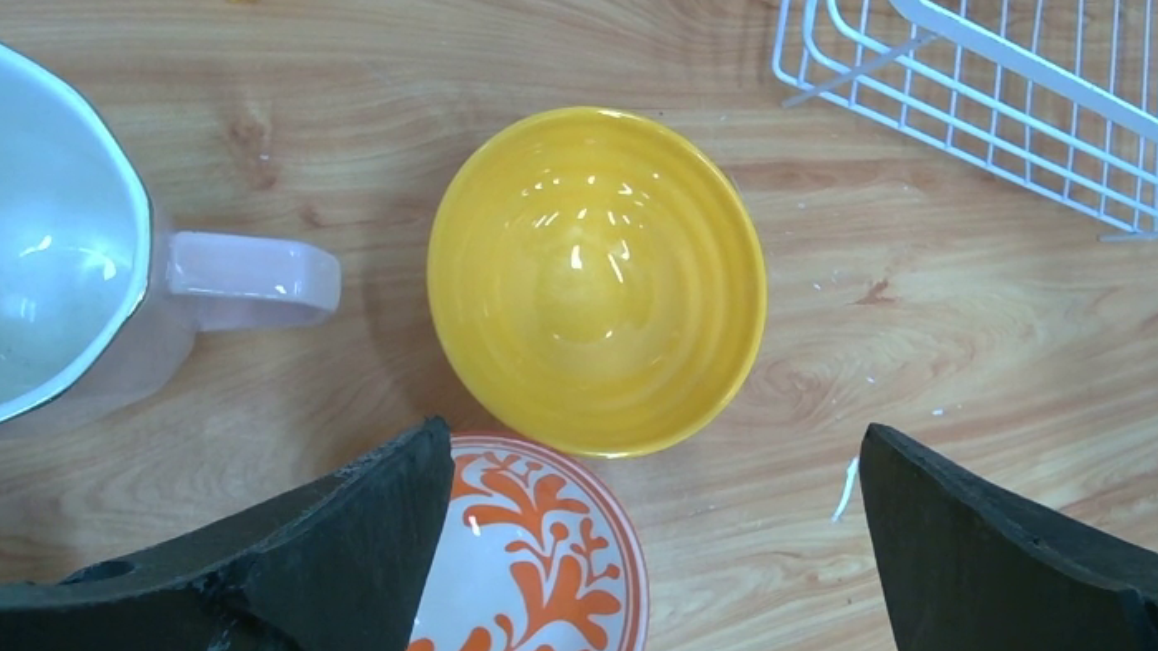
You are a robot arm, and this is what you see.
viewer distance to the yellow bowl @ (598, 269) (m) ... 0.283
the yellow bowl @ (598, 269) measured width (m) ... 0.125
